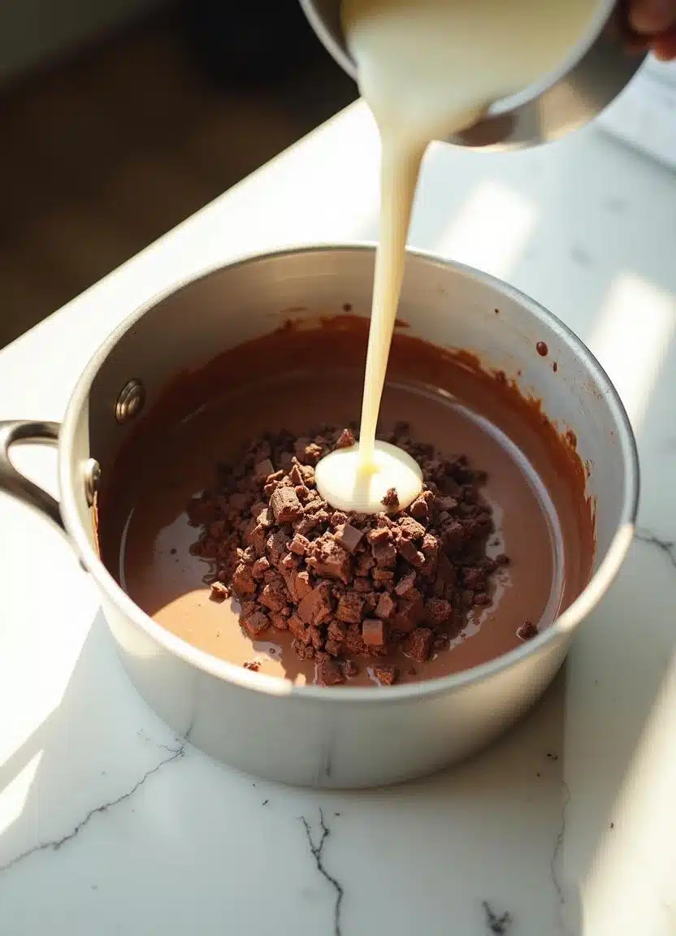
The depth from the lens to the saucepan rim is 51.1 cm.
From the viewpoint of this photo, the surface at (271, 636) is 62.3 cm away.
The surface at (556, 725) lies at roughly 60.0 cm from the camera.
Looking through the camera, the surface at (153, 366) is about 65.1 cm away.
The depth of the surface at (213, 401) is 70.5 cm.
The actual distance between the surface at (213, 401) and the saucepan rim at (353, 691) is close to 23.0 cm.
